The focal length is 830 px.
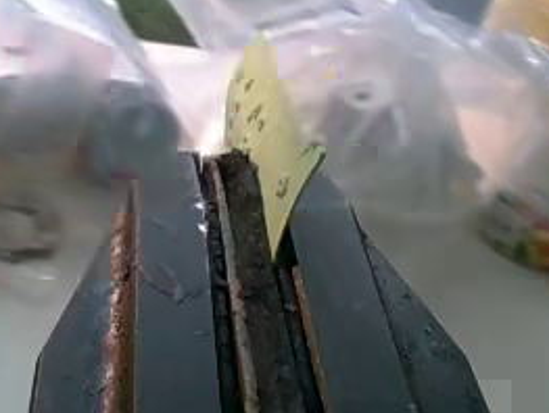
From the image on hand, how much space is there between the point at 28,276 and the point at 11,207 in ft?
0.138

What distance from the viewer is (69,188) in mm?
391

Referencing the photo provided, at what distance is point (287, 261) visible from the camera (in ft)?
0.249

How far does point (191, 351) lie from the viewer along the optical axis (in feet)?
0.213

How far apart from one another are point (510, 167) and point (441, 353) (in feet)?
1.396

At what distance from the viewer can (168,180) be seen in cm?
8.3

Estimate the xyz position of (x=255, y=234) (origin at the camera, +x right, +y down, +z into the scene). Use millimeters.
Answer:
(-2, 3, 78)

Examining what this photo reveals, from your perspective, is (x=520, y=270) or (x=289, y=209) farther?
(x=520, y=270)

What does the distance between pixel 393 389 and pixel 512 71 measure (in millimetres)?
413

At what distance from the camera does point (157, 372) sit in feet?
0.206

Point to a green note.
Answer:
[270, 134]

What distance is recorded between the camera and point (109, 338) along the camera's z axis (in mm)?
67

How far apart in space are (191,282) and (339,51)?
33.1 cm

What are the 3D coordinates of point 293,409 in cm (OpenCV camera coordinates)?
(0.1, 1.5, 6.4)

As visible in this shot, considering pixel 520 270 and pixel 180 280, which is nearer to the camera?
pixel 180 280

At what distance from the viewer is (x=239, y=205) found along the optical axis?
0.267 ft

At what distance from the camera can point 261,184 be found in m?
0.085
